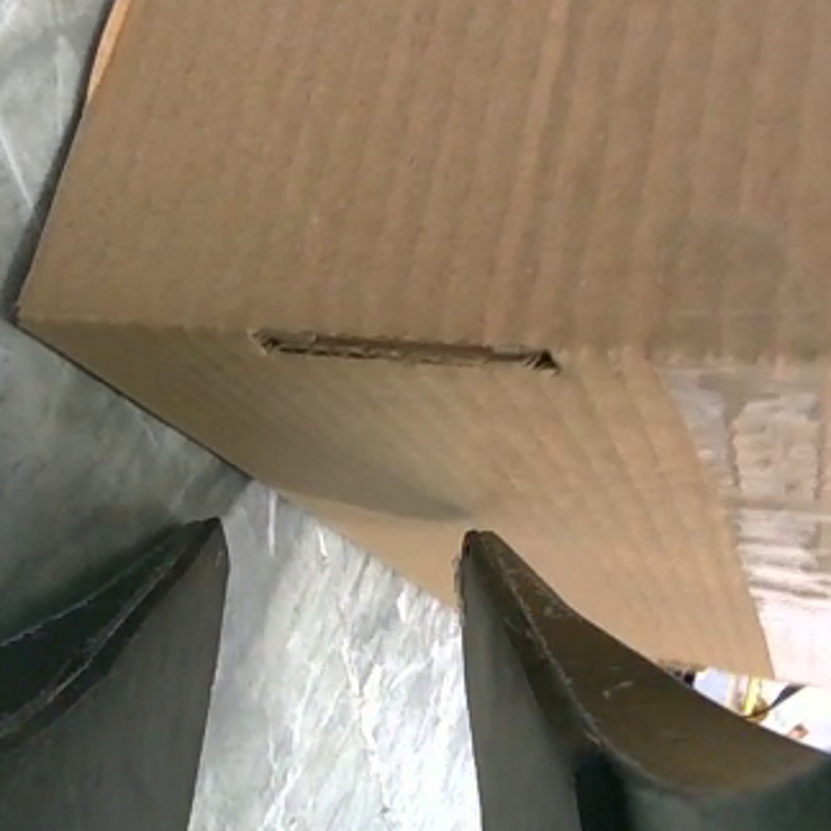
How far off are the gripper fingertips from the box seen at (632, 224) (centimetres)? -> 7.6 centimetres.
